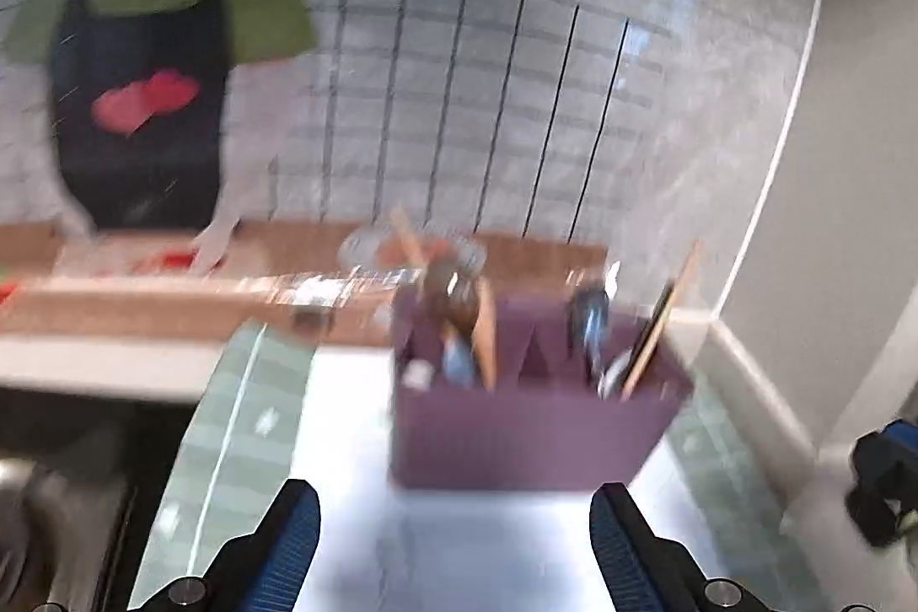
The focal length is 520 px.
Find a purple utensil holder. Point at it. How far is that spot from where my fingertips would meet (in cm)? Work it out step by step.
Where the fingertips would meet: at (450, 485), depth ≈ 13.1 cm
Purple utensil holder: at (541, 432), depth ≈ 30.3 cm
Ahead = object depth − fingertip depth = 30.3 − 13.1 = 17.2 cm
Right of the fingertips ≈ 5.4 cm
Down from the fingertips ≈ 1.4 cm
Distance = √(ahead² + right² + down²) = √(17.2² + 5.4² + 1.4²) = 18.1 cm
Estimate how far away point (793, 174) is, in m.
0.370
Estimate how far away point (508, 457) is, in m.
0.315
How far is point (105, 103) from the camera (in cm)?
29.4
